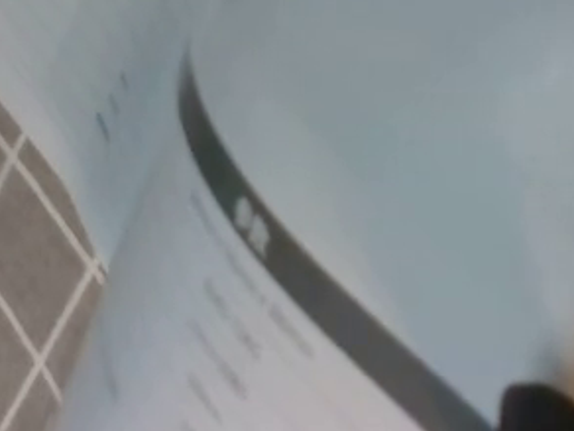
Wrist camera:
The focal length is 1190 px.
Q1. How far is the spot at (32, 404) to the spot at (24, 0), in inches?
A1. 4.7

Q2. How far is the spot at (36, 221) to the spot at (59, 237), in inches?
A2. 0.5

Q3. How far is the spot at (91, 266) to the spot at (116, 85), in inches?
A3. 2.2

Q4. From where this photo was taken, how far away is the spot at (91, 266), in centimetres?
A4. 34.2

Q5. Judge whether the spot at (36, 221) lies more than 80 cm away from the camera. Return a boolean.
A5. false

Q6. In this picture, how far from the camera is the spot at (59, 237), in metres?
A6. 0.351

